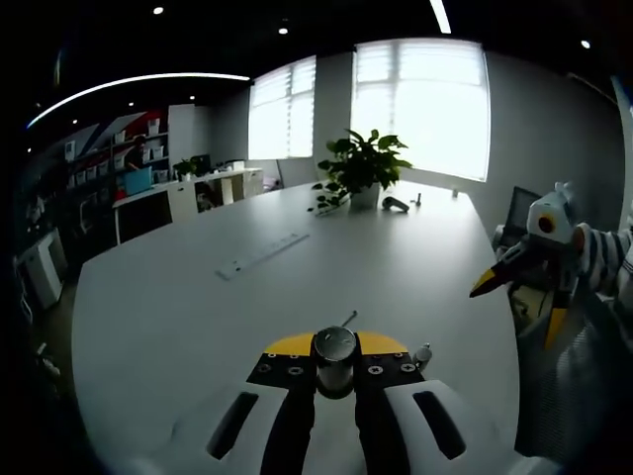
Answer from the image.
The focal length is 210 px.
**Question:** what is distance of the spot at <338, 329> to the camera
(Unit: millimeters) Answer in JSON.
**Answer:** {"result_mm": 95}

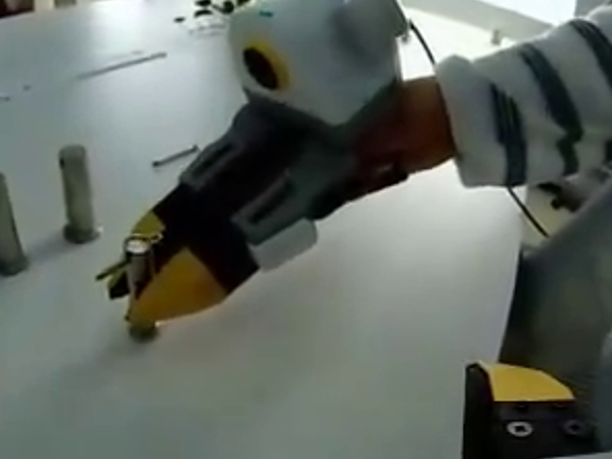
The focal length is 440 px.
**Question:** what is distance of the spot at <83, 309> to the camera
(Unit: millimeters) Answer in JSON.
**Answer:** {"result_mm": 226}

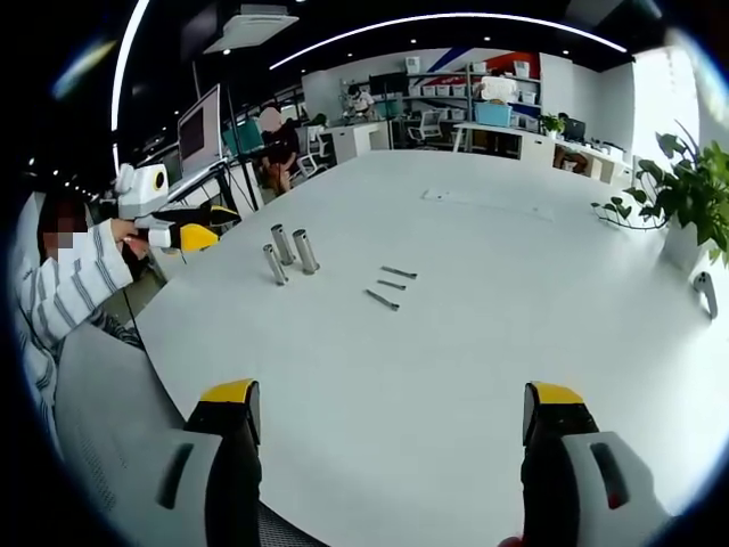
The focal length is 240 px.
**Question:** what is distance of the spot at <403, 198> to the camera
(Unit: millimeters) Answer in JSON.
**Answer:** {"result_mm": 523}

